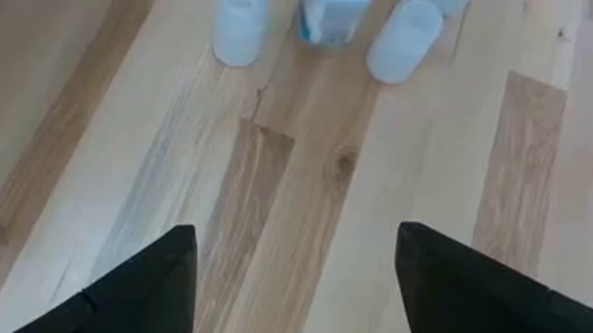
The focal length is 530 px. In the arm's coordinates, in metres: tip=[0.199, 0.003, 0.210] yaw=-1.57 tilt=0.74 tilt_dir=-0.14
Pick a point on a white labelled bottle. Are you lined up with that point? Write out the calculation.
White labelled bottle: at (413, 28)
Spot straight below the gripper: (221, 329)
Gap right in the picture ≈ 0.112 m
Gap up in the picture ≈ 0.175 m
Picture right, in the arm's axes = (cos(yaw), sin(yaw)) = (cos(-1.57), sin(-1.57)) = (0.001, -1.000)
Picture up, in the arm's axes = (-sin(yaw), cos(yaw)) = (1.000, 0.001)
Move = gap right × picture right + gap up × picture up = 0.112 × (0.001, -1.000) + 0.175 × (1.000, 0.001) = (0.175, -0.112) m
Goal = tip + move = (0.199, 0.003) + (0.175, -0.112) = (0.374, -0.109) m
Distance to move = √(0.175² + (-0.112)²) = 0.208 m
Lined up (within 0.02 m)? 0.208 ≥ 0.02, so no
